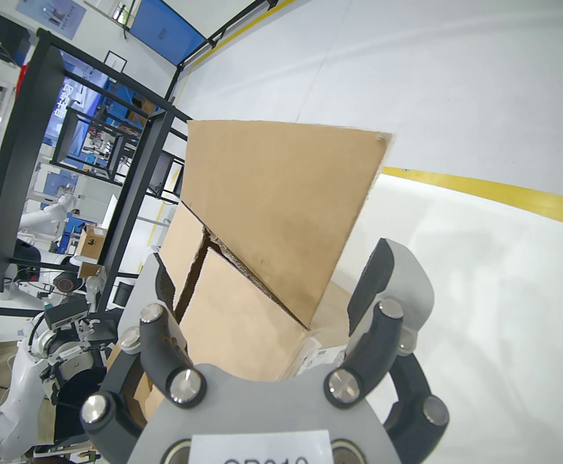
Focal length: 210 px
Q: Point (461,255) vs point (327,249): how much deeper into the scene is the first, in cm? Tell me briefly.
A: Approximately 8.4cm.
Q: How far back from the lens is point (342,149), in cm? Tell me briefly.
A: Around 11.4cm.
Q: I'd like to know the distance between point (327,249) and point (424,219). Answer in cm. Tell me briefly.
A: Best guess: 18.3cm.
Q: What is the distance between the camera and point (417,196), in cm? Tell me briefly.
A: Looks like 24.8cm.
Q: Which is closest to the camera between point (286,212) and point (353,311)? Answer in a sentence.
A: It's point (353,311).
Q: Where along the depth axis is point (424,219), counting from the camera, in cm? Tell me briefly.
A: About 23.8cm.
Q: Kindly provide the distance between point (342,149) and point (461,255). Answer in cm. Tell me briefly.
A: approx 18.9cm
